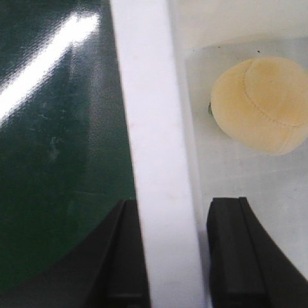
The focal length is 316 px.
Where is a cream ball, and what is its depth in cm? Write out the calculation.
Pixel: (267, 103)
Opposite edges: (243, 143), (289, 59)
Span in pixels = sqrt((289 - 243)^2 + (143 - 59)^2) = 96 px
Physical span ≈ 7.5 cm
Distance = focal length * physical span / span in pixels = 316 * 7.5 / 96 = 24.7 cm
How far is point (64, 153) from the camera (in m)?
0.298
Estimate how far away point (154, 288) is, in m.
0.078
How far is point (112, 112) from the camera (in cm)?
30.9
